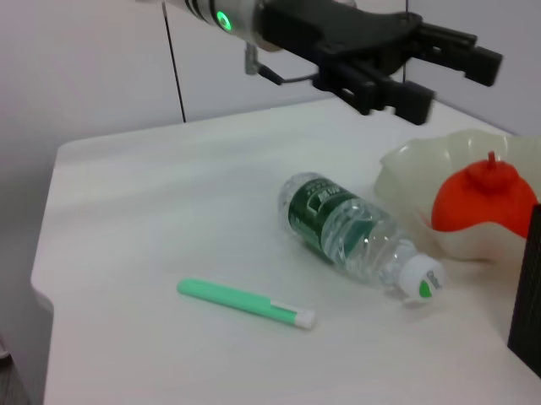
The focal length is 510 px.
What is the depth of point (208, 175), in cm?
64.6
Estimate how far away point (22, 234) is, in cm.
86.5
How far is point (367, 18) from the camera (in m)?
0.35
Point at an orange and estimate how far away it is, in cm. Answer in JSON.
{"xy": [483, 206], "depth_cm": 43.1}
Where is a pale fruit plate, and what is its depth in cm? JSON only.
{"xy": [411, 175], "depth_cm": 51.4}
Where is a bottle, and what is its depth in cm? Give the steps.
Position in the image: (350, 228)
Endpoints: (338, 268), (381, 209)
Apparent size = √((381 - 338)² + (268 - 209)²) = 73 px
Real size ≈ 6.1 cm
Depth = focal length · real size / apparent size = 510 · 6.1 / 73 = 42.6 cm
